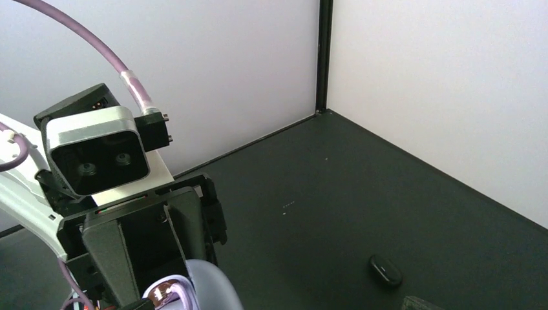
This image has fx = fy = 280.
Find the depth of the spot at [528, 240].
Roughly 0.558 m

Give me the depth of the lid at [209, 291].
Roughly 0.131 m

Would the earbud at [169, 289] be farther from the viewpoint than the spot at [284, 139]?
No

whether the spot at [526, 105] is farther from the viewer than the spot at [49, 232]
Yes

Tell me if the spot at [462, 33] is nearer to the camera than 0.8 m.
Yes

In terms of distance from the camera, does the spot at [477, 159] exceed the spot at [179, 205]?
Yes

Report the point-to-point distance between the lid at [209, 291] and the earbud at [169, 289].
Roughly 0.021 m

